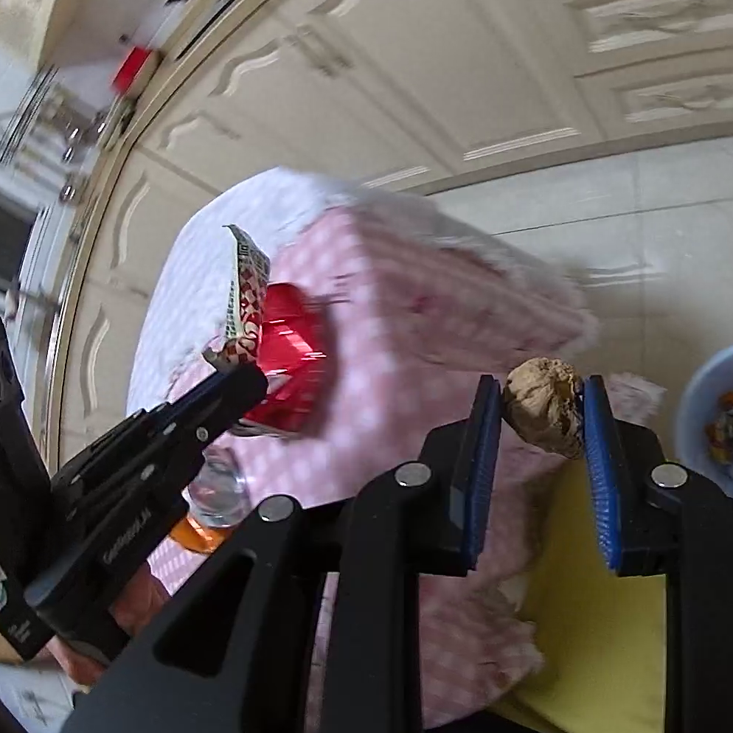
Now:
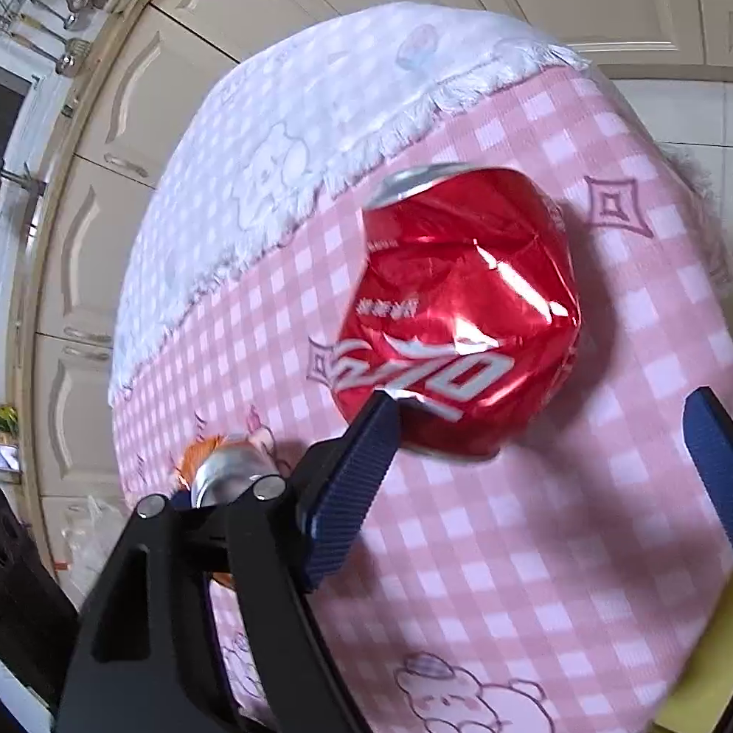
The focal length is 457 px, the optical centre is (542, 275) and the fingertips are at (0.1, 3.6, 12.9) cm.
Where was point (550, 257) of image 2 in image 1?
[300, 325]
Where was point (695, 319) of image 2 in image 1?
[368, 346]
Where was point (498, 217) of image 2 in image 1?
[279, 309]
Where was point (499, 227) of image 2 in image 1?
[279, 314]
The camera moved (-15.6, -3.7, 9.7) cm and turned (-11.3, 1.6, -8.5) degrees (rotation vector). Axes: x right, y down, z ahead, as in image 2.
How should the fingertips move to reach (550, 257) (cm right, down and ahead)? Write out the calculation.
Match in image 1: (300, 325)
Lens distortion: too large to triangulate
Depth ≈ 13.6 cm
Right of the camera = (x − centre x) × depth / focal length = (550 − 542) × 13.6 / 457 = 0.2 cm
Down from the camera = (y − centre y) × depth / focal length = (257 − 275) × 13.6 / 457 = -0.5 cm
Offset = (right, down, depth) − fingertips = (0.2, -0.5, 13.6) − (0.1, 3.6, 12.9) = (0.1, -4.1, 0.7) cm
Between the fingers? no
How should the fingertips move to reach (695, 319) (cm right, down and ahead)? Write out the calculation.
Match in image 1: (368, 346)
Lens distortion: small
With the camera's turn undone = (368, 346) rotated by (11.3, -1.6, 8.5) degrees = (352, 228)
Shift in x = 352 − 695 = -343 px
Pixels from centre = 352 − 542 = -190 px
Depth = (focal length × move right − pixels from centre × move ahead) / shift = (457 × (-15.6) − (-190) × 9.7) / (-343) = (-7129.2 − (-1843)) / (-343) = -5286.2 / (-343) = 15.4 cm
Right of the camera ≈ 5.4 cm
Down from the camera ≈ 1.6 cm
Offset = (right, down, depth) − fingertips = (5.4, 1.6, 15.4) − (0.1, 3.6, 12.9) = (5.3, -2.0, 2.5) cm
Between the fingers? no
